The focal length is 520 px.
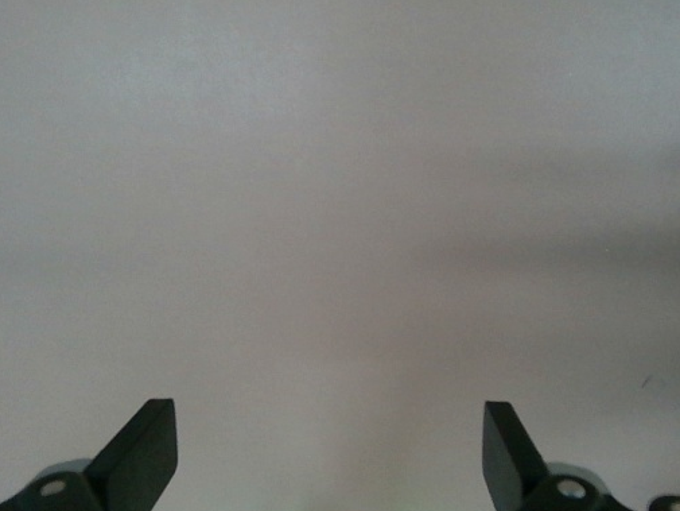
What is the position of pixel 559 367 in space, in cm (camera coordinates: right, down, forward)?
(26.9, 13.7, 63.2)

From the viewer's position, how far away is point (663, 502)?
0.097 metres

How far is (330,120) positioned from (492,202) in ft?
0.671

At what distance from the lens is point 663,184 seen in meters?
0.564

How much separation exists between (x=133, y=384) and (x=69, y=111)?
345mm

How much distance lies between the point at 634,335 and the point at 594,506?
60.0 centimetres

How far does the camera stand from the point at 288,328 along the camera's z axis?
64.8 cm

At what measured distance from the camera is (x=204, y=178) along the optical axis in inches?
23.86

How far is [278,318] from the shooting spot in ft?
2.118

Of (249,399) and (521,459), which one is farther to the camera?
(249,399)

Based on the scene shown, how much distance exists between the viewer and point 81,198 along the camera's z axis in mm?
626

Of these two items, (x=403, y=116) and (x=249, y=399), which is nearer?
(x=403, y=116)

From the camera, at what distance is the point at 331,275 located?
0.624 metres

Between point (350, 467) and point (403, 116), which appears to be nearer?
point (403, 116)

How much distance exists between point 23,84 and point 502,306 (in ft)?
1.998

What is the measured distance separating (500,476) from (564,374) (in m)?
0.563

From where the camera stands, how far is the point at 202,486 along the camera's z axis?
2.366ft

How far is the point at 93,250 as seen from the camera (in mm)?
642

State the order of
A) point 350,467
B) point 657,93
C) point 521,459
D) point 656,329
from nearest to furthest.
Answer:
point 521,459, point 657,93, point 656,329, point 350,467

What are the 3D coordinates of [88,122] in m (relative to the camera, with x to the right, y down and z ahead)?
(-0.288, -0.153, 0.601)

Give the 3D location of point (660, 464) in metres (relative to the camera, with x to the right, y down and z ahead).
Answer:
(0.410, 0.267, 0.655)

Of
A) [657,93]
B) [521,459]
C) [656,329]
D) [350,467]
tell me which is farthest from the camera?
[350,467]

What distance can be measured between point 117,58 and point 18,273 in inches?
11.59
